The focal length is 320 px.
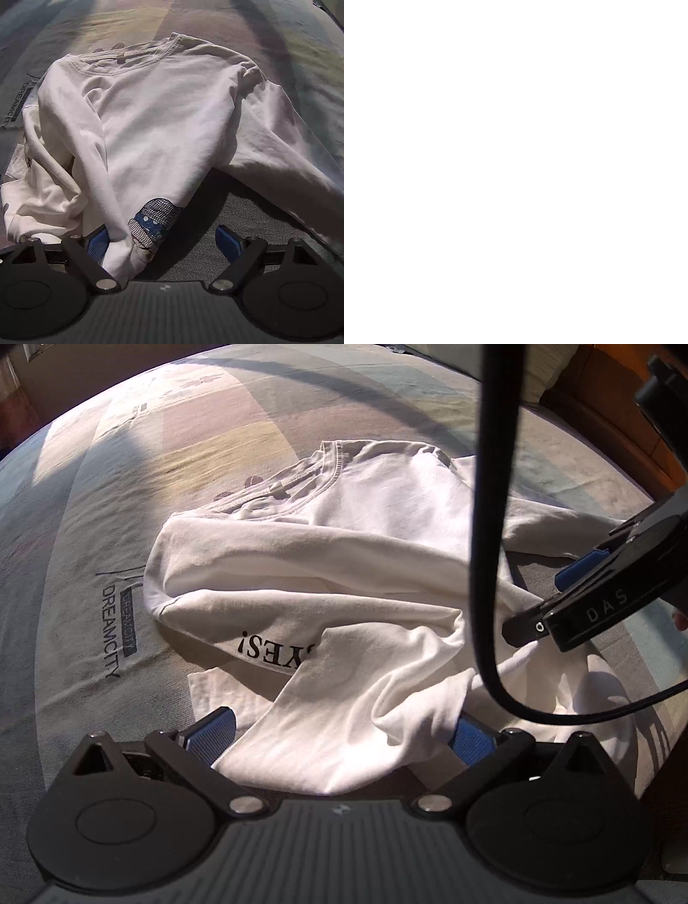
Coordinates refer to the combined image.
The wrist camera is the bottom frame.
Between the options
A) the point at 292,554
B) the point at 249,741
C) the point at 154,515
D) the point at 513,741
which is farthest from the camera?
the point at 154,515

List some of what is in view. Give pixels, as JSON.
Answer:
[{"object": "pillow", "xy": [547, 375]}]

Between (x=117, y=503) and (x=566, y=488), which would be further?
(x=566, y=488)

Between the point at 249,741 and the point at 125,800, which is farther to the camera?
the point at 249,741

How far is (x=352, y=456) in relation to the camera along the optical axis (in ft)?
1.096

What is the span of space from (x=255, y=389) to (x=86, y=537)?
426mm

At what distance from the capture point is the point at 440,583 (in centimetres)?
18.9

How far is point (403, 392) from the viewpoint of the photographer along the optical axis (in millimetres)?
465

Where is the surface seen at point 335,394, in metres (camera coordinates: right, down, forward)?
(-0.011, -0.421, 0.446)

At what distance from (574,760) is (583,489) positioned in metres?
0.512

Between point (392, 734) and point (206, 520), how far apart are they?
0.694 feet

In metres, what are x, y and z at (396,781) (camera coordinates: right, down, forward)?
(0.034, 0.091, 0.180)

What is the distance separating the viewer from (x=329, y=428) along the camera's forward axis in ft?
1.244

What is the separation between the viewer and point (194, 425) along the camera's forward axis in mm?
396

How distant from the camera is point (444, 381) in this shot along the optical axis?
527 millimetres

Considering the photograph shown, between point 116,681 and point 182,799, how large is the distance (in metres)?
0.216

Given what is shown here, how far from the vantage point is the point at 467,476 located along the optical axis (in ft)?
1.082

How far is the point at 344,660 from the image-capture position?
17.0 centimetres
